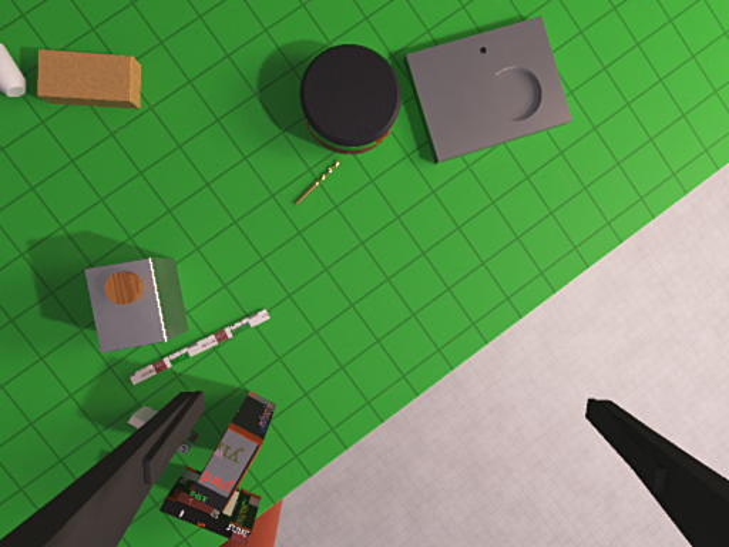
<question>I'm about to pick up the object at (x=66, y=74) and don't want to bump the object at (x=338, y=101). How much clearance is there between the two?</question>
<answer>approximately 138 millimeters</answer>
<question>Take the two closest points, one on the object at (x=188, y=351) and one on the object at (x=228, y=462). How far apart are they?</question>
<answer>approximately 50 millimeters</answer>
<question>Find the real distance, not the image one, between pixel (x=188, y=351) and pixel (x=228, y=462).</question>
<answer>approximately 120 millimeters</answer>
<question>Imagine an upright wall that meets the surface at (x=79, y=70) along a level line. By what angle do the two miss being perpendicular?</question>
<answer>approximately 0°</answer>
